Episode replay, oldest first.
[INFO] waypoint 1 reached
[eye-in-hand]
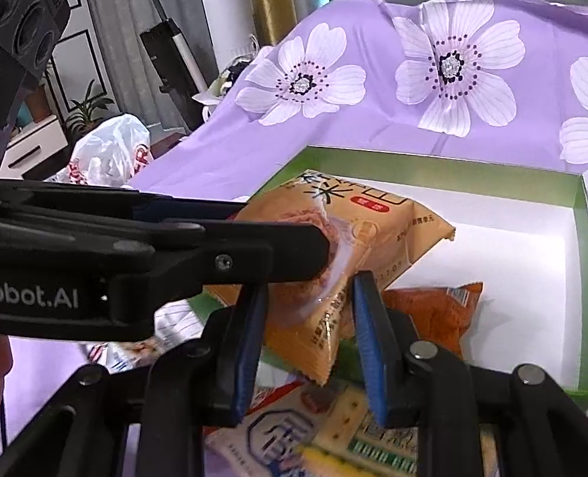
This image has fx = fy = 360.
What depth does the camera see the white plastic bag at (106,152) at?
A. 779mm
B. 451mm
A
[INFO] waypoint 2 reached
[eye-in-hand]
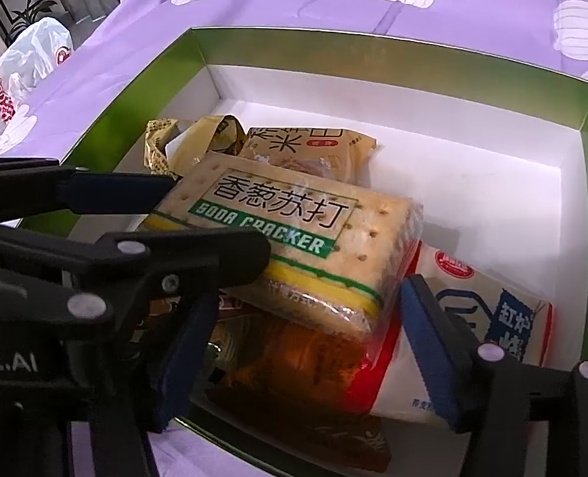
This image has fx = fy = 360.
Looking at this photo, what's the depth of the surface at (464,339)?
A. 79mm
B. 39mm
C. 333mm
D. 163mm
A
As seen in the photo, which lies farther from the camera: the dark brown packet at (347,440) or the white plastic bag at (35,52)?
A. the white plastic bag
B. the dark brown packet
A
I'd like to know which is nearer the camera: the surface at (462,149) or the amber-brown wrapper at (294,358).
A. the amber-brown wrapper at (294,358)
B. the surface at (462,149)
A
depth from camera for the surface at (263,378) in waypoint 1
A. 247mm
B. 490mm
A
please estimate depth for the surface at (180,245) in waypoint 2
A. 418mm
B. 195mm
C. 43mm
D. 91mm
D
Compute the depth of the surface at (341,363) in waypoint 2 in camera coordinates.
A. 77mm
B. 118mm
B
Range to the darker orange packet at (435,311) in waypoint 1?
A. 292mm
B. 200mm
B
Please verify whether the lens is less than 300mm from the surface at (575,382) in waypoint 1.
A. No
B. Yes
B
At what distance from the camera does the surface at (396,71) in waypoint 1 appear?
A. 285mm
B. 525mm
B
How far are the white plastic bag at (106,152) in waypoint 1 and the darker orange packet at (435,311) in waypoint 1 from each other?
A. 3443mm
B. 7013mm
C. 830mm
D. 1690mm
C
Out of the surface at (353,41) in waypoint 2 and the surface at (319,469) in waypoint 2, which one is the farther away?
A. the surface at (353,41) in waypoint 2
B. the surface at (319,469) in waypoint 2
A
